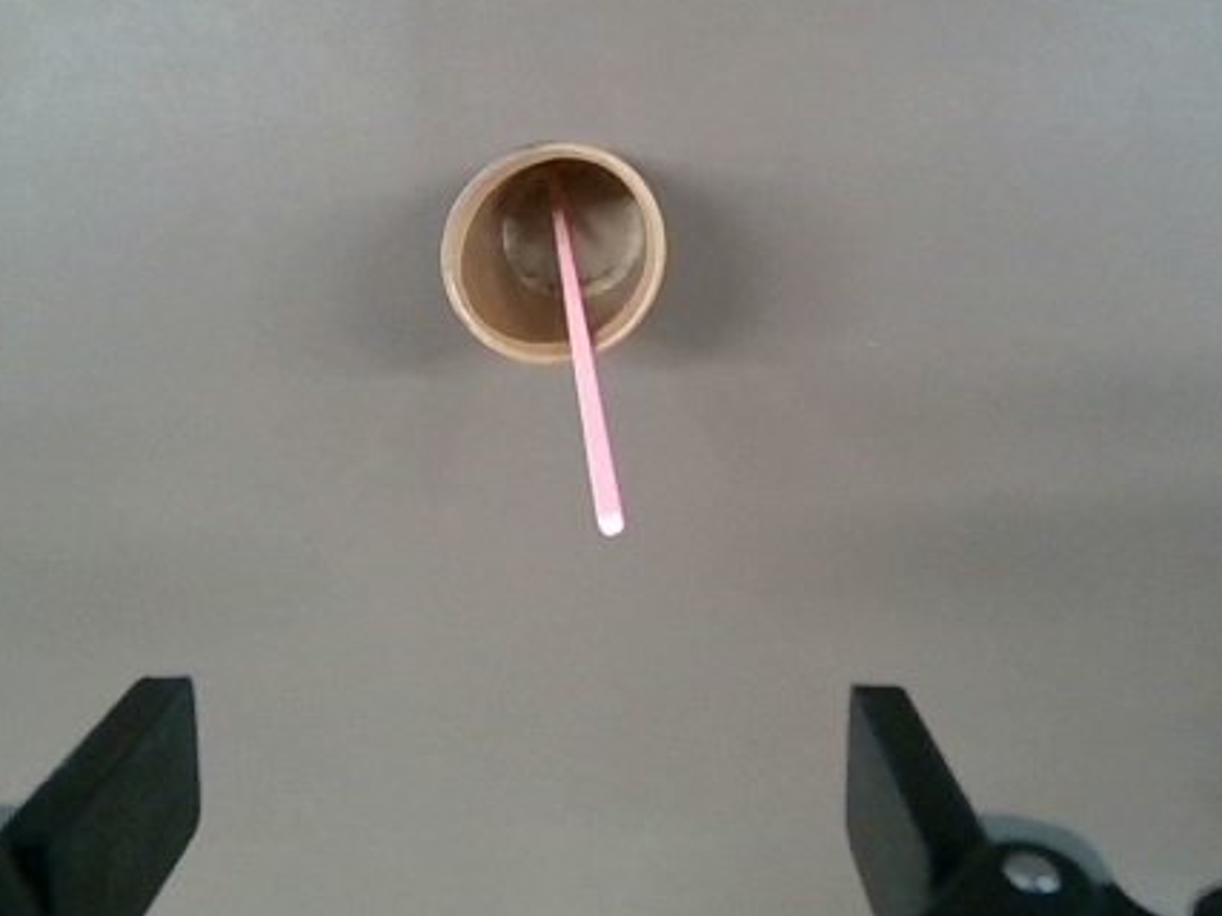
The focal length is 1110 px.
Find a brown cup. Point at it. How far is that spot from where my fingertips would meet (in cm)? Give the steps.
Where the fingertips would meet: at (532, 708), depth ≈ 16.4 cm
Brown cup: at (519, 256), depth ≈ 51.3 cm
Ahead = object depth - fingertip depth = 51.3 - 16.4 = 34.9 cm
Right of the fingertips ≈ -2.9 cm
Down from the fingertips ≈ -8.2 cm
Straight-line distance = √(ahead² + right² + down²) = √(34.9² + (-2.9)² + (-8.2)²) = 36.0 cm
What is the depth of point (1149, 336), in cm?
52.5
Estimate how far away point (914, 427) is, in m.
0.535
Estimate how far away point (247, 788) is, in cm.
57.4
